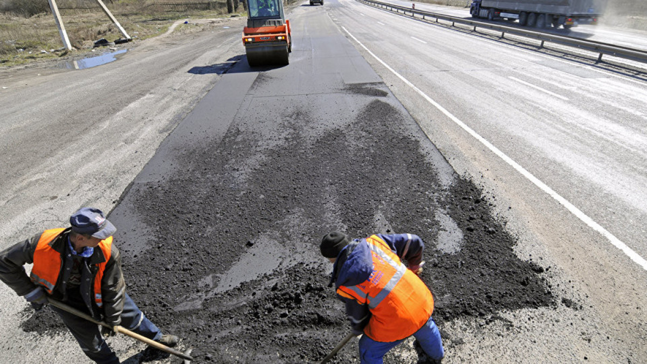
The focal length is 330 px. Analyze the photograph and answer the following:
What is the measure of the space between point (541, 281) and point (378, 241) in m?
2.47

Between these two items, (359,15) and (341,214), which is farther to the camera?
(359,15)

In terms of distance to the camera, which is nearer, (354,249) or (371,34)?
(354,249)

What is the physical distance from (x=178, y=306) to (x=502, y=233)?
413 cm

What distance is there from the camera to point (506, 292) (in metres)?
3.63

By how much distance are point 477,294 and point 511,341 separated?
542 mm

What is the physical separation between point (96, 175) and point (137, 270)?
11.4 feet

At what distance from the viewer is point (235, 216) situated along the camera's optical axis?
507 centimetres

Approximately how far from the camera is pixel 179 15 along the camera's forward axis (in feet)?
128

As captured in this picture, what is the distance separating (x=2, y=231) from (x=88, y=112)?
5.90 meters

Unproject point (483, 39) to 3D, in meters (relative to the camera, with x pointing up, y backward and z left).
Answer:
(8.64, -20.23, -9.66)

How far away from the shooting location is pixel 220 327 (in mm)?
3404

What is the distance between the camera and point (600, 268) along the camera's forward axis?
3941mm

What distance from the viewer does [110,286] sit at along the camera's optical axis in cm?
274

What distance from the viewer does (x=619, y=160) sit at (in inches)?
246

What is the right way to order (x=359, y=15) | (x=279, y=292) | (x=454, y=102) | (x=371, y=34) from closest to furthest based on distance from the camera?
(x=279, y=292) < (x=454, y=102) < (x=371, y=34) < (x=359, y=15)

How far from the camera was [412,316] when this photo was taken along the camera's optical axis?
2438 mm

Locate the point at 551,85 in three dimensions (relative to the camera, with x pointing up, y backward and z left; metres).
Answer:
(3.11, -10.77, -7.33)

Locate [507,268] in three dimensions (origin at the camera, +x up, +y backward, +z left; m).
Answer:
(-1.02, -3.92, -2.16)

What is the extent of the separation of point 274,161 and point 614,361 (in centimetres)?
548

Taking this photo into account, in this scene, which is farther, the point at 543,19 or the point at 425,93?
the point at 543,19

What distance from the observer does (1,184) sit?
6492mm

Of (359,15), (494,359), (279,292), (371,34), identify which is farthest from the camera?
(359,15)
